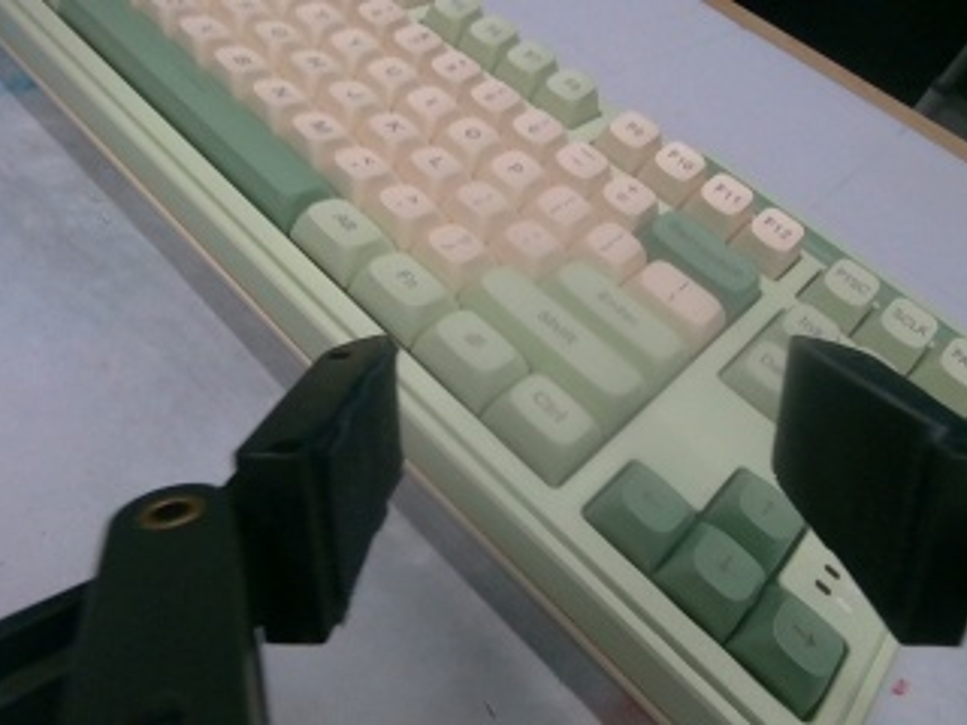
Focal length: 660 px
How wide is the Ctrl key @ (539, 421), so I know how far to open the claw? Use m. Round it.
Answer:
0.02
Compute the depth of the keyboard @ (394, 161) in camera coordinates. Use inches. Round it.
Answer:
7
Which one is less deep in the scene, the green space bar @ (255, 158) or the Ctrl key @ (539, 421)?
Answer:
Ctrl key
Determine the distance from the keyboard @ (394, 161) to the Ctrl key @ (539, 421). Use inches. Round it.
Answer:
4
